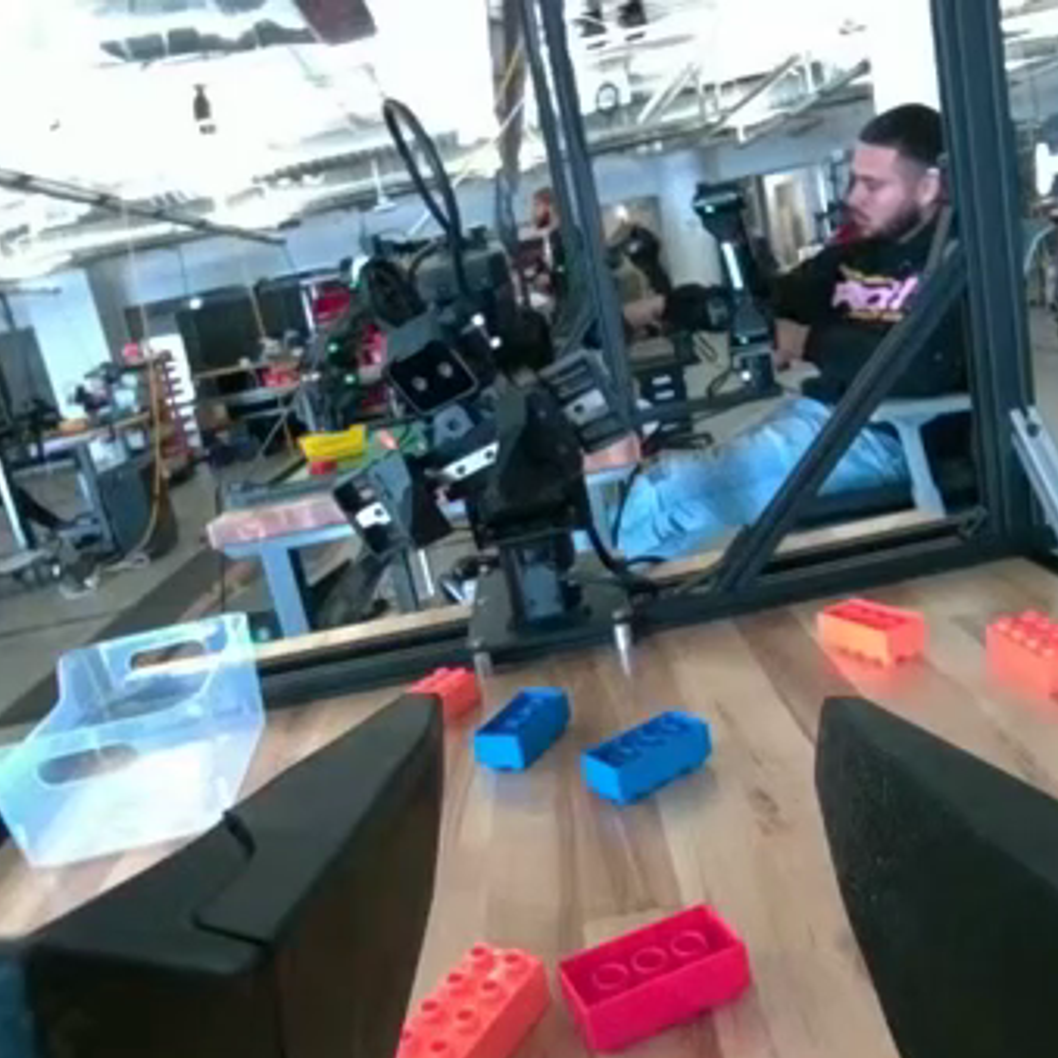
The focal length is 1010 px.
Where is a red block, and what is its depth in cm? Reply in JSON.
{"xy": [663, 972], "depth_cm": 36.2}
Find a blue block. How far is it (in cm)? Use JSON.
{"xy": [656, 750], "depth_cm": 53.3}
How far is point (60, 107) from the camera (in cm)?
441.8
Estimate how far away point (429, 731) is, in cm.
9.6
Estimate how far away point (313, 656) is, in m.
0.82
